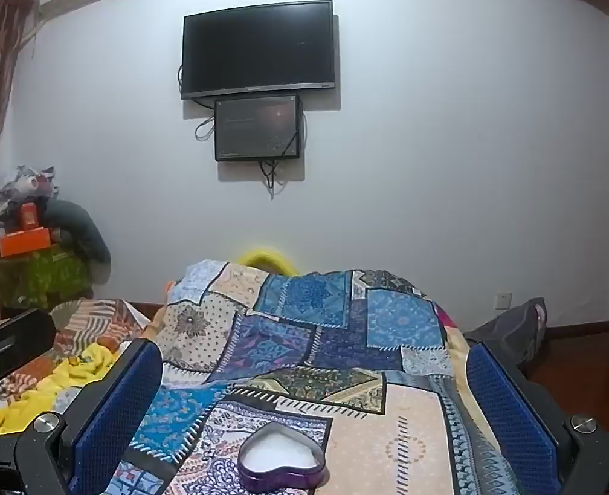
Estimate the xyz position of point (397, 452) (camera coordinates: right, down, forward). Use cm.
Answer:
(11.9, 26.7, 42.3)

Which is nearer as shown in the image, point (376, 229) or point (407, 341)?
point (407, 341)

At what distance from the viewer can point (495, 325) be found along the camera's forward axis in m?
1.521

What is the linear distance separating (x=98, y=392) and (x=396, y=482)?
0.408 metres

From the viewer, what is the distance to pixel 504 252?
5.469 feet

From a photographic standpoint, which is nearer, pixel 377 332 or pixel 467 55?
pixel 377 332

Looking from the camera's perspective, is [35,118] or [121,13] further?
[35,118]

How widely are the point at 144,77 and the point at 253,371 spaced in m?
1.656

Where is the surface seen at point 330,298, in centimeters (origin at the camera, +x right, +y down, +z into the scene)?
(7.0, 14.2, 102.4)

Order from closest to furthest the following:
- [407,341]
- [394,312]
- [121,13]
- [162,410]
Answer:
[162,410] < [407,341] < [394,312] < [121,13]

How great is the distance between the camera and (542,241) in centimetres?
162.9

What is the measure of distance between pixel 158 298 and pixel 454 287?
5.068ft

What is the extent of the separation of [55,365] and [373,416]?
89.5 cm

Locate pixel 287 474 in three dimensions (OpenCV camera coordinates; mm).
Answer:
(-20, 251, 358)

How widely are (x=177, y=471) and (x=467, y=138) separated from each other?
1.689m

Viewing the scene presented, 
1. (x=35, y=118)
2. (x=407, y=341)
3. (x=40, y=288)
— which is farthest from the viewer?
(x=35, y=118)

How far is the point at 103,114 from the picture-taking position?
1.731 metres

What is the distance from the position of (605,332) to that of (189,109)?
2.660 m

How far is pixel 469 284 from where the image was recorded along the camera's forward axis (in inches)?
67.84

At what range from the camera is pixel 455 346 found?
843mm

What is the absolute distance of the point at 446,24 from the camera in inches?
57.25

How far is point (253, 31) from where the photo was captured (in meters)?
1.496

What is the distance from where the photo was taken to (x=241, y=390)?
0.533 meters
